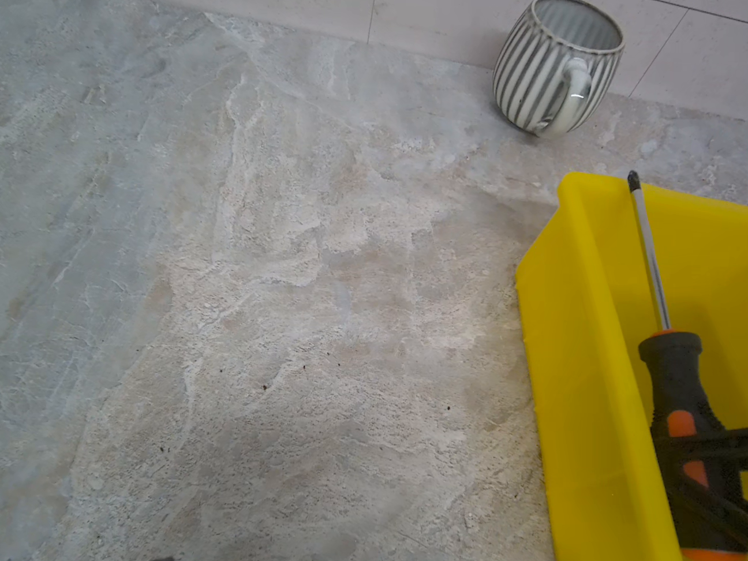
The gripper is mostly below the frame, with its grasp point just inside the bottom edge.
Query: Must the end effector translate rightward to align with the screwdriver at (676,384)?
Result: yep
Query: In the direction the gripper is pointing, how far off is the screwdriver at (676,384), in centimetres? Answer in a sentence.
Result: The screwdriver at (676,384) lies ahead of the gripper tips, along the gripper axis, by 10.4 centimetres.
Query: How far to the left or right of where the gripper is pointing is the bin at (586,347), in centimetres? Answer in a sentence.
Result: The side offset from the fingertips to the bin at (586,347) works out to 10.5 centimetres right.
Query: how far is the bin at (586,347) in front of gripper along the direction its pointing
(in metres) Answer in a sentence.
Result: The axial distance from the jaws to the bin at (586,347) is 0.103 metres.
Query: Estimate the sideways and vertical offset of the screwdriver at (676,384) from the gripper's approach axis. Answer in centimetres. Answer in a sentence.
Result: To center the screwdriver at (676,384) on the tool axis, the gripper moves 15.7 centimetres right and 2.1 centimetres down.
